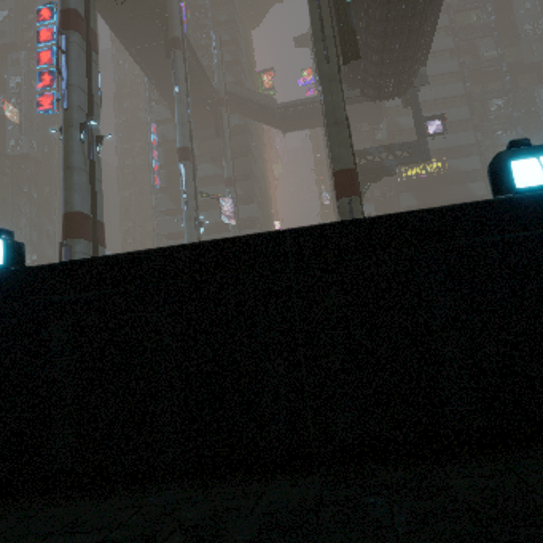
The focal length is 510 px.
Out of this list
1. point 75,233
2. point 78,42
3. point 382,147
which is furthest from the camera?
point 382,147

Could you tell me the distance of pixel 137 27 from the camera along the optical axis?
41.8 m

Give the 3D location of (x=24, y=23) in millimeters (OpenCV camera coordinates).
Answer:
(-35907, -36310, 72049)

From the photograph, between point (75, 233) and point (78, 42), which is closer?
point (75, 233)

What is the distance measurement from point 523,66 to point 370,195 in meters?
24.9

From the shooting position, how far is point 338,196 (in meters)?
18.1

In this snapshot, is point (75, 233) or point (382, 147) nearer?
point (75, 233)

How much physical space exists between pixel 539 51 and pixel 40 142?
6482 centimetres

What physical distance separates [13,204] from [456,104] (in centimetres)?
5586

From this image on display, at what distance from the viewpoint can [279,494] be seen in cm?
359

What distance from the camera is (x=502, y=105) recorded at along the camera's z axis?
58435 mm

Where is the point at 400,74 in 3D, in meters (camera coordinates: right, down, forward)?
(7.49, -11.44, 28.47)

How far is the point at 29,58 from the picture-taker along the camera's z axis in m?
67.9

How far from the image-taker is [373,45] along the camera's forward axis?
86.0 ft

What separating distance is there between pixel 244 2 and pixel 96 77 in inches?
2284

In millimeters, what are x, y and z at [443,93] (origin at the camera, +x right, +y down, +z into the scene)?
(19781, -20505, 56568)

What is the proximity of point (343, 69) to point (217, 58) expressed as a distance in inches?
1091

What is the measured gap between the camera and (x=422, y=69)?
105 ft

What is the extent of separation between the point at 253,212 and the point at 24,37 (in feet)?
146

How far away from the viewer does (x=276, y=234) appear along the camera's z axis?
4.59 meters

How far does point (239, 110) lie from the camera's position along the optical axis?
58.6m

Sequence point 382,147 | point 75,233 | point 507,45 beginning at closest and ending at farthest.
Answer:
point 75,233 < point 382,147 < point 507,45
